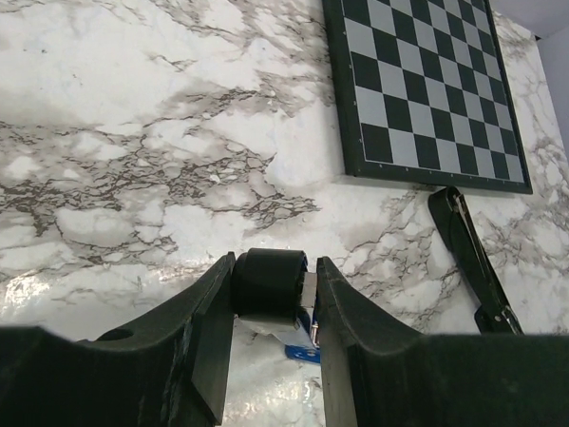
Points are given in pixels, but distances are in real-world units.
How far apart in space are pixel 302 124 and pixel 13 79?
0.199 m

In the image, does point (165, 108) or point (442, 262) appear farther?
point (442, 262)

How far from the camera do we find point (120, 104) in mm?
241

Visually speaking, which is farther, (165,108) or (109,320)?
(165,108)

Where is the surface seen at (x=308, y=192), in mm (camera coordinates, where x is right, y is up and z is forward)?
(20, 17, 306)

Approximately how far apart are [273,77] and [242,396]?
0.244 metres

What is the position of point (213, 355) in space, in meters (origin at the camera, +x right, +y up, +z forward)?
(-0.020, -0.039, 0.102)

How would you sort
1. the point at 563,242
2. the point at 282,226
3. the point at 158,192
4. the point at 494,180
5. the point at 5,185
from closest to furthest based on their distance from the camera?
the point at 5,185
the point at 158,192
the point at 282,226
the point at 494,180
the point at 563,242

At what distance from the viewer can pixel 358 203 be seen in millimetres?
334

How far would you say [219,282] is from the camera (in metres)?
0.113

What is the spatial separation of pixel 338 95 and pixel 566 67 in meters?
0.589

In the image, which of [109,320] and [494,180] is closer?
[109,320]

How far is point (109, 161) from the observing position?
22.9 cm

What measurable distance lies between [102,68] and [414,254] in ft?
0.989

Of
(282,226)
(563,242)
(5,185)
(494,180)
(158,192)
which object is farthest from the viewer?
(563,242)

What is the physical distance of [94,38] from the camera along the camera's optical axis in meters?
0.241

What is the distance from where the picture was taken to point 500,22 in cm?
59.4

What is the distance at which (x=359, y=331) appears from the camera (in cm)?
7.5

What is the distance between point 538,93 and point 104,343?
2.451 feet

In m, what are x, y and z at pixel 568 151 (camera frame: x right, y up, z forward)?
(0.505, 0.110, 0.645)

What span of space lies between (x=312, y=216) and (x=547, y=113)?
55.5cm

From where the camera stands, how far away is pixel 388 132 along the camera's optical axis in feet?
1.130

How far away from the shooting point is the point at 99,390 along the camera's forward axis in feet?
0.163
